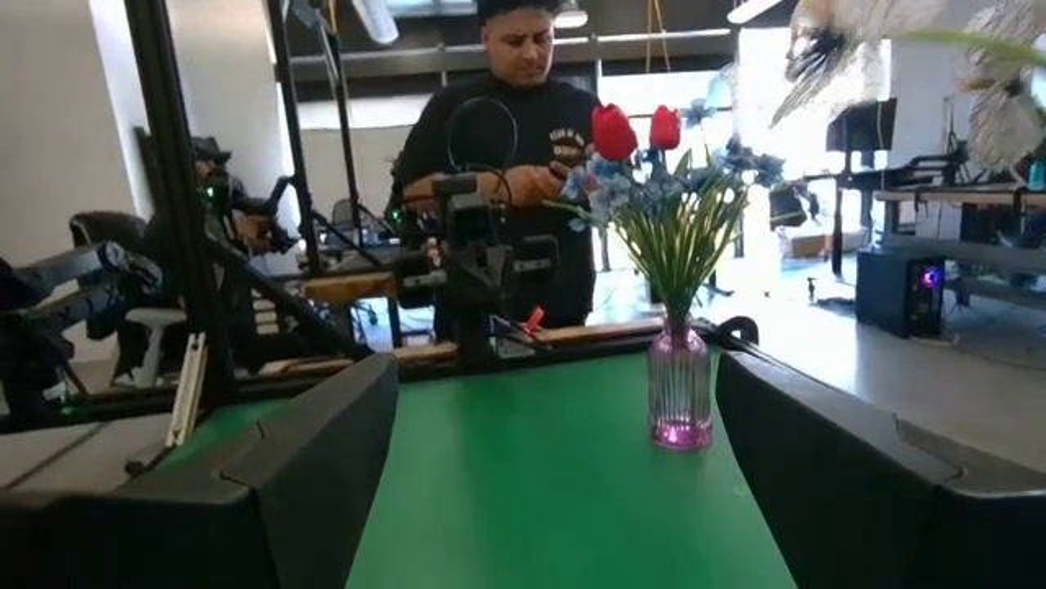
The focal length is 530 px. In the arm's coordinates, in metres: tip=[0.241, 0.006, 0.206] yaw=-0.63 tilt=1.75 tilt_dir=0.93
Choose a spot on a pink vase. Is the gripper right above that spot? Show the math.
Pink vase: pixel (677, 357)
Spot straight below the gripper: below the picture
Error right in the picture ~ 0.131 m
Error up in the picture ~ 0.382 m
Picture right, in the arm's axes = (cos(yaw), sin(yaw)) = (cos(-0.63), sin(-0.63)) = (0.808, -0.589)
Picture up, in the arm's axes = (-sin(yaw), cos(yaw)) = (0.589, 0.808)
Move = error right * picture right + error up * picture up = 0.131 * (0.808, -0.589) + 0.382 * (0.589, 0.808) = (0.331, 0.231) m
Goal = tip + move = (0.241, 0.006) + (0.331, 0.231) = (0.572, 0.237) m
Length of the move = sqrt(0.331**2 + 0.231**2) = 0.404 m
Lined up (within 0.02 m)? 0.404 >= 0.02, so no
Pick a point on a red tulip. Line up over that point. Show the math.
Red tulip: pixel (615, 141)
Spot straight below the gripper: below the picture
Error right in the picture ~ 0.075 m
Error up in the picture ~ 0.367 m
Picture right, in the arm's axes = (cos(yaw), sin(yaw)) = (cos(-0.63), sin(-0.63)) = (0.808, -0.589)
Picture up, in the arm's axes = (-sin(yaw), cos(yaw)) = (0.589, 0.808)
Move = error right * picture right + error up * picture up = 0.075 * (0.808, -0.589) + 0.367 * (0.589, 0.808) = (0.277, 0.252) m
Goal = tip + move = (0.241, 0.006) + (0.277, 0.252) = (0.518, 0.258) m
Length of the move = sqrt(0.277**2 + 0.252**2) = 0.374 m
Lined up already (within 0.02 m)? 0.374 >= 0.02, so no
